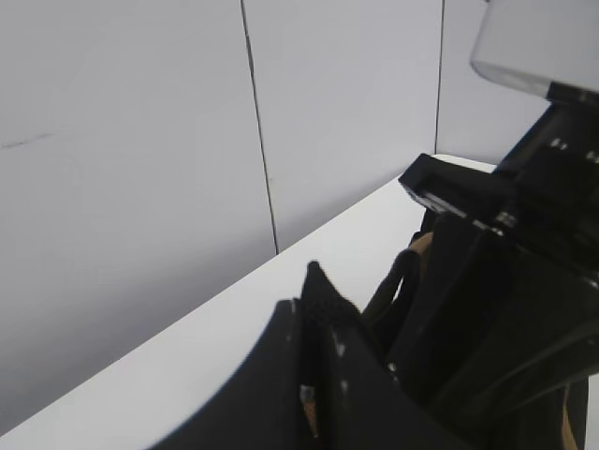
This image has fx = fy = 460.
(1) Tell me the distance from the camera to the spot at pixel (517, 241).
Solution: 14.6cm
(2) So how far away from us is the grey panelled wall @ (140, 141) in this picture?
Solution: 48.7cm
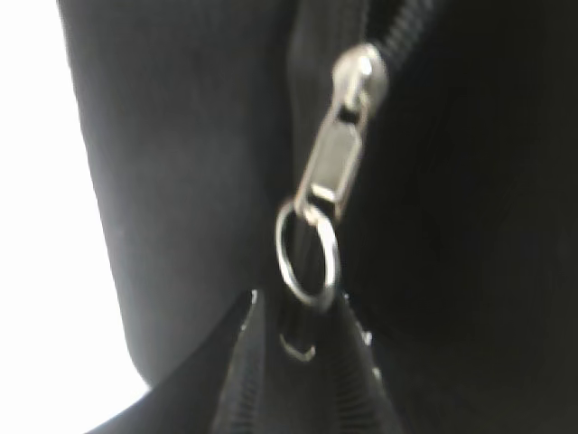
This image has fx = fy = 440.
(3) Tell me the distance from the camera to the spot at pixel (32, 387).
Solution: 18.4cm
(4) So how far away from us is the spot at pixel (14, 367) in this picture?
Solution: 19.0cm
